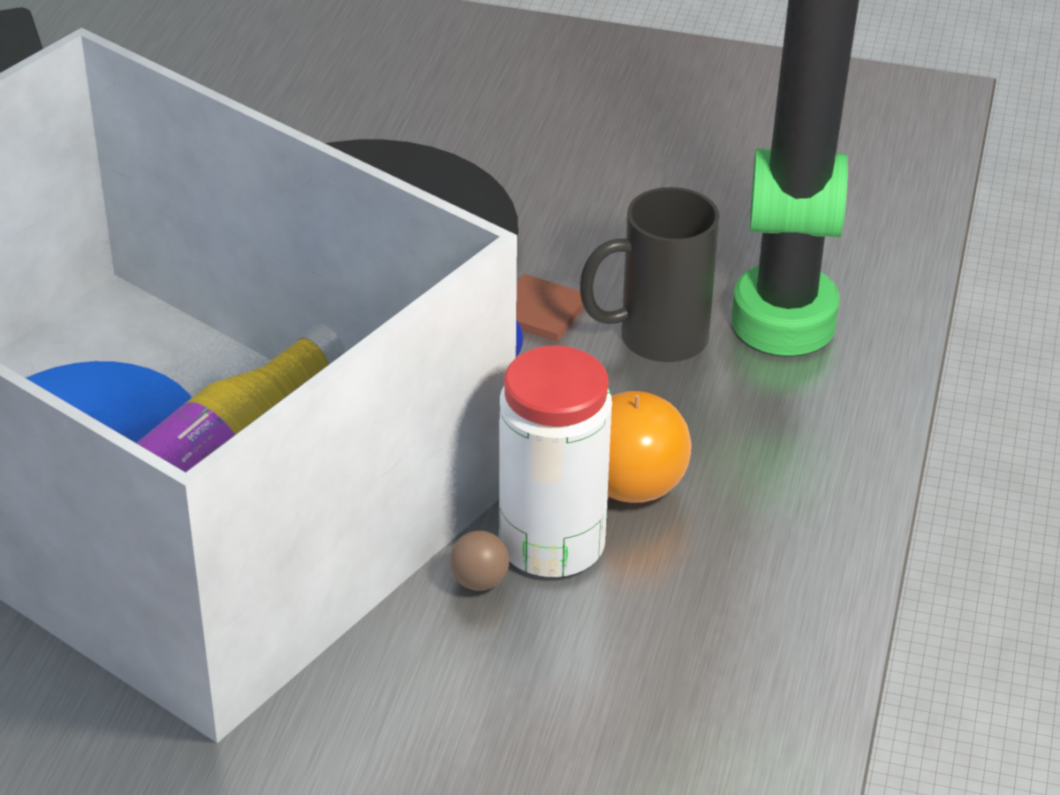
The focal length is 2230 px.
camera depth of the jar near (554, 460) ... 1.43 metres.
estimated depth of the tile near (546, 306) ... 1.71 metres.
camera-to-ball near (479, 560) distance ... 1.47 metres.
